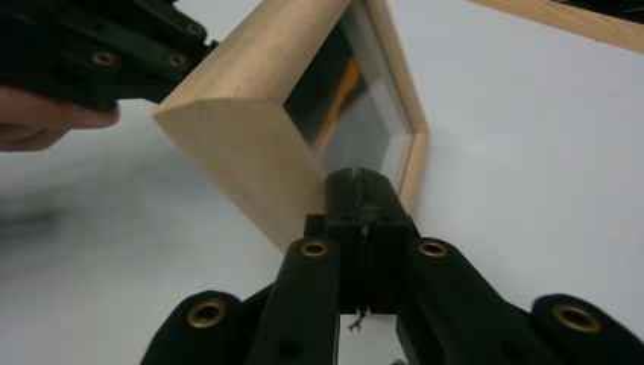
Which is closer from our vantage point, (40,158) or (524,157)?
(524,157)

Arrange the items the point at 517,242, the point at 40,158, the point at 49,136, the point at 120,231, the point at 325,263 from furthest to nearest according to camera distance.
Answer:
the point at 40,158, the point at 120,231, the point at 517,242, the point at 49,136, the point at 325,263

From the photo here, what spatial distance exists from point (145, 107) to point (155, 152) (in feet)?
0.202

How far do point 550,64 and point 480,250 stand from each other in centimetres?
19.1

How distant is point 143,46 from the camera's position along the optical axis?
10.9 cm

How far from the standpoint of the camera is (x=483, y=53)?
284mm

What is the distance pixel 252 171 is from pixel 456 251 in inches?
2.13

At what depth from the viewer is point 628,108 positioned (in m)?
0.227

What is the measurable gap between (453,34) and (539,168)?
0.168 metres

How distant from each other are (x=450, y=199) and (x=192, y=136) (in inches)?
5.88

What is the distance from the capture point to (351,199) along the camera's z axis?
88 mm

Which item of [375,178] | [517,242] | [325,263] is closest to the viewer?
[325,263]

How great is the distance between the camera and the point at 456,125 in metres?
0.233

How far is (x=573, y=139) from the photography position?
0.704 ft

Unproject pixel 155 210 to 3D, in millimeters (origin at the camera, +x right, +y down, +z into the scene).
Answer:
(-105, 18, 209)

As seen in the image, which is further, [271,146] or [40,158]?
[40,158]

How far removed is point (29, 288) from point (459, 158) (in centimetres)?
26.4

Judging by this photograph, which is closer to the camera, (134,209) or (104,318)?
(104,318)

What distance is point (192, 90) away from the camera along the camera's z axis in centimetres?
9.9

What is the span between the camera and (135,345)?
0.518 feet

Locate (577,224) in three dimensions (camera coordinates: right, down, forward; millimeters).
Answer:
(138, 23, 177)

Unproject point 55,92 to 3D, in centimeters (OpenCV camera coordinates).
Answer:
(-8.3, -2.8, 10.2)

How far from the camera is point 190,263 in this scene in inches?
7.21
